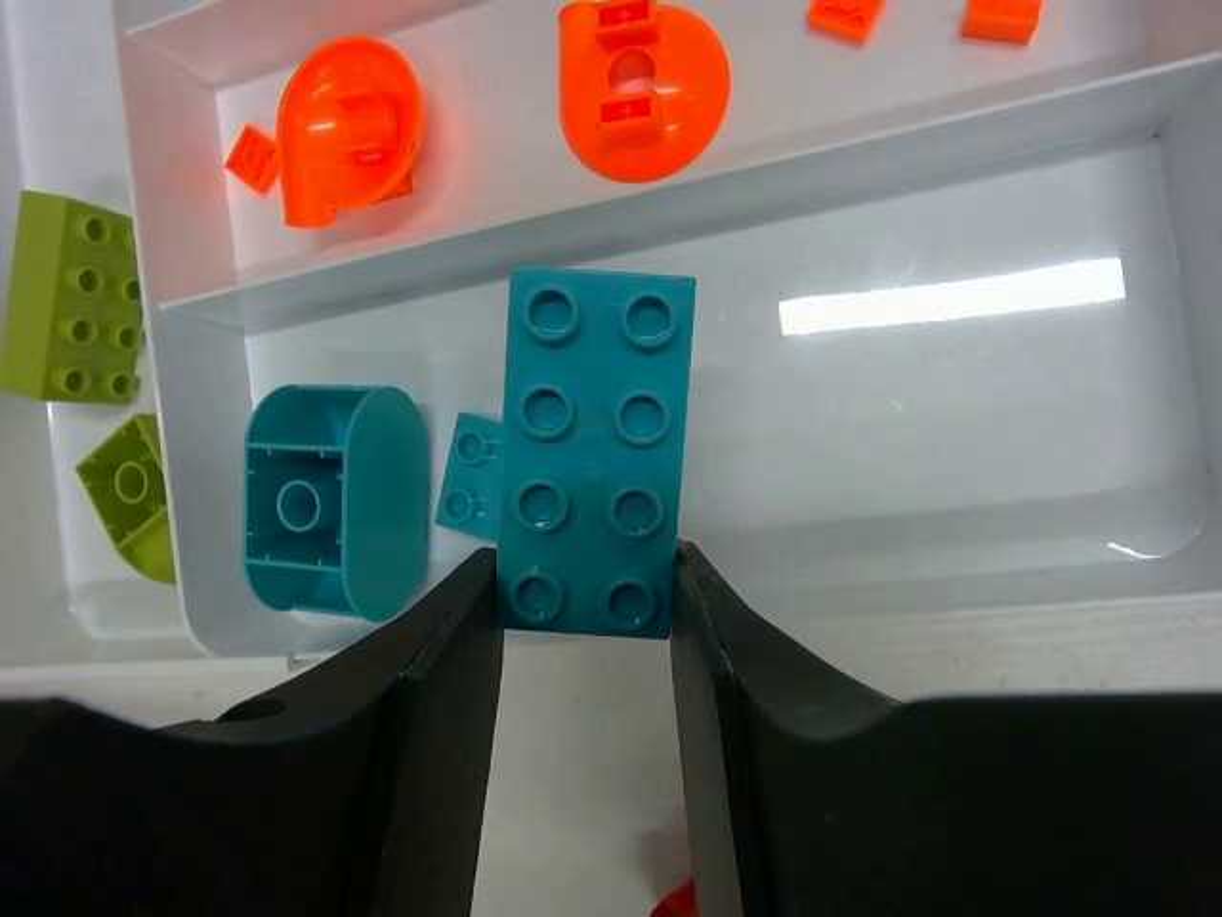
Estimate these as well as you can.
The teal eight-stud brick @ column 592, row 430, length end to end? Report lengths in millimeters. Number only. -> 60
At what distance from the camera does the teal eight-stud brick @ column 592, row 430 appear? Report lengths in millimeters. Number only. -> 125
Would you mind estimating how wide the teal eight-stud brick @ column 592, row 430 is? Report lengths in millimeters. Number only. -> 29
